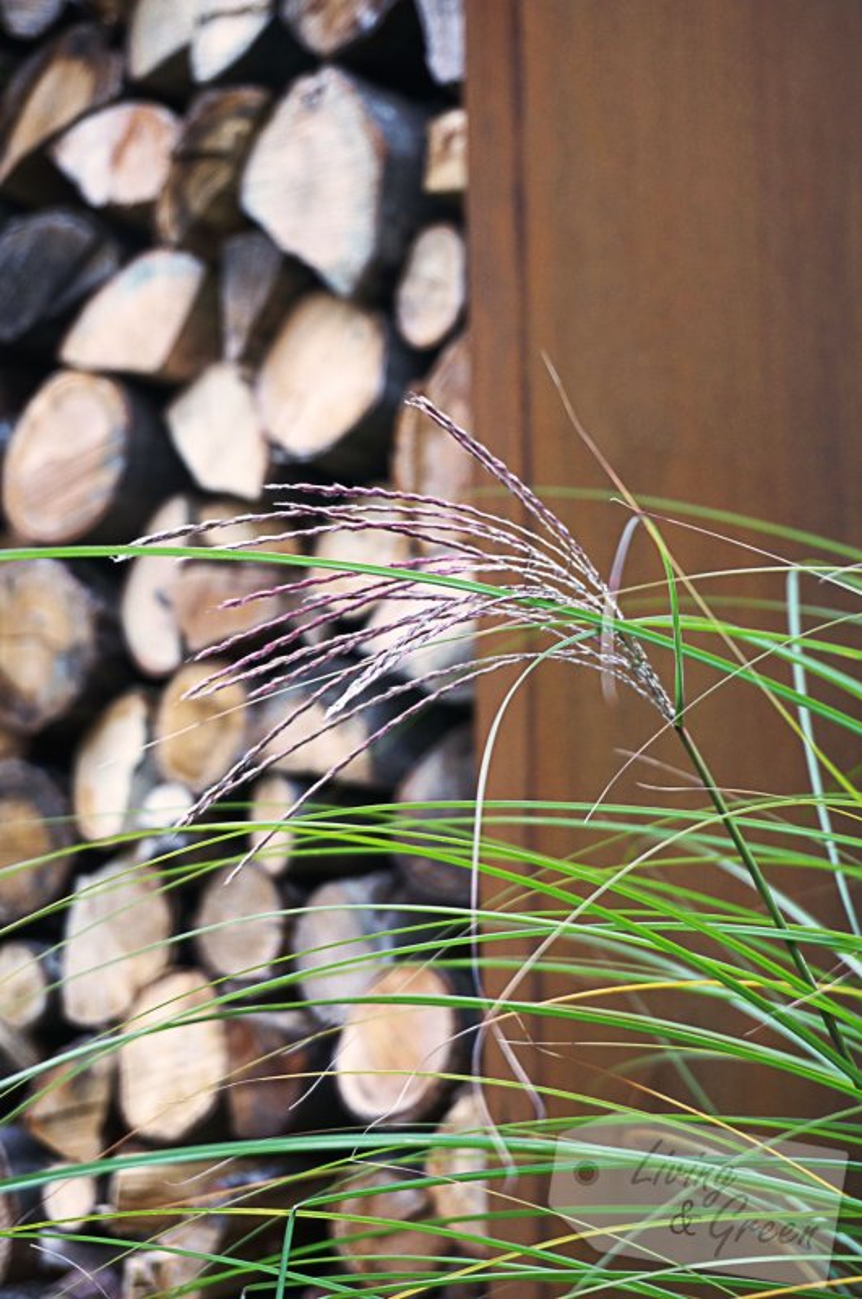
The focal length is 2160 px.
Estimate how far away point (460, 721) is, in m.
1.592
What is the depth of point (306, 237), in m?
1.647
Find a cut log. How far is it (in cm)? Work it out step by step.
Location: (340, 177)
Opposite edges: (331, 69), (346, 293)
Apparent size = sqrt((346 - 331)^2 + (293 - 69)^2) = 225 px
True size: about 17.0 cm
Distance = focal length * true size / apparent size = 2160 * 17.0 / 225 = 163.2 cm
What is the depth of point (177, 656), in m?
1.769
